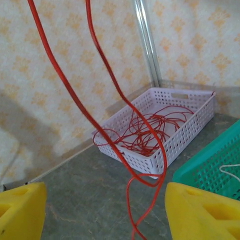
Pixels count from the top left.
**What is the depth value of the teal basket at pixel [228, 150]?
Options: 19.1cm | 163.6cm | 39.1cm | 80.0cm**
39.1cm

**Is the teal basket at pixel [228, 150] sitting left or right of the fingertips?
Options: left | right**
right

